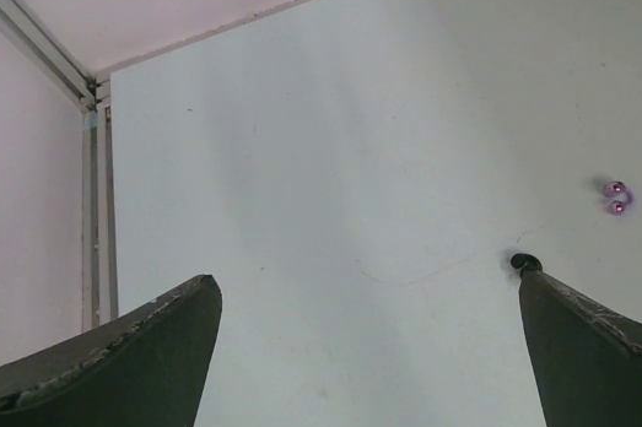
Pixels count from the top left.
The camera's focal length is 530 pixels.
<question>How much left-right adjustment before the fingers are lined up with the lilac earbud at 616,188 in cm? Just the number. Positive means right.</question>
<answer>+21.2</answer>
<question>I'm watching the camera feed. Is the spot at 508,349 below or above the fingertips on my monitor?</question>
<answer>below</answer>
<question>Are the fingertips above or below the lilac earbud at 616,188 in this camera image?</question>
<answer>below</answer>
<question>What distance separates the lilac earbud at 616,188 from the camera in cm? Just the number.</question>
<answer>45.4</answer>
